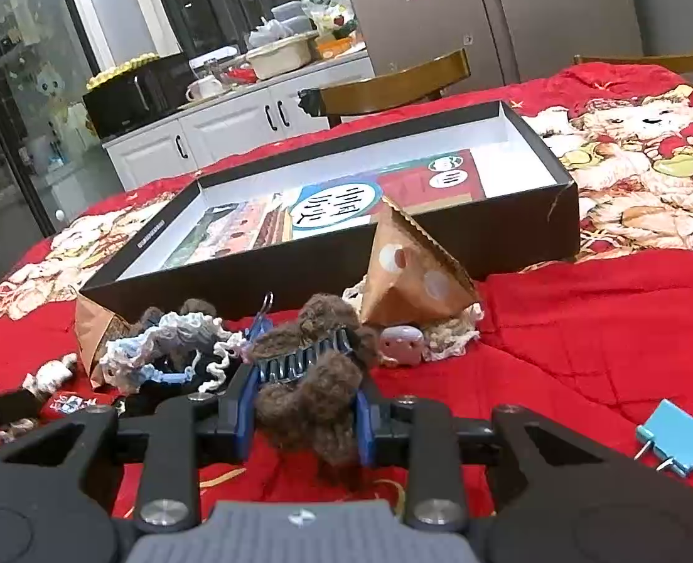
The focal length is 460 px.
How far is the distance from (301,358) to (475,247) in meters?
0.128

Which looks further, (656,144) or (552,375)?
(656,144)

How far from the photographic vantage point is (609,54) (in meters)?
1.210

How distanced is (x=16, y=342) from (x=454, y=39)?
1394 mm

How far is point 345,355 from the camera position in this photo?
14.2 cm

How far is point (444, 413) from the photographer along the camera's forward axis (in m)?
0.092

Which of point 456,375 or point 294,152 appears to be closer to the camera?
point 456,375

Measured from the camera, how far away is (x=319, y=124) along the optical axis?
6.047ft

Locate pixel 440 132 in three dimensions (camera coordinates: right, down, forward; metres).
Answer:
(0.087, -0.135, 0.408)

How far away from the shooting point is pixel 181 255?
38.8cm

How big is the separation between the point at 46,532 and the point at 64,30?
275.9 centimetres

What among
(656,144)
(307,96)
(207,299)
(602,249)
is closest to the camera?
(602,249)

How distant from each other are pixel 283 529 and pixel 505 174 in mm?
322

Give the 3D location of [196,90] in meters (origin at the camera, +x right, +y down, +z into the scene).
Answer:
(-0.689, -0.894, 1.974)

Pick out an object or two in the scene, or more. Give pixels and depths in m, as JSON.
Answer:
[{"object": "blue binder clip", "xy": [675, 445], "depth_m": 0.115}]

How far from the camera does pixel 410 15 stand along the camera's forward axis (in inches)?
49.99

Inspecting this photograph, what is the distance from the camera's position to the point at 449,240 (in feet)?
0.769

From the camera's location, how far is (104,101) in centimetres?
191.6
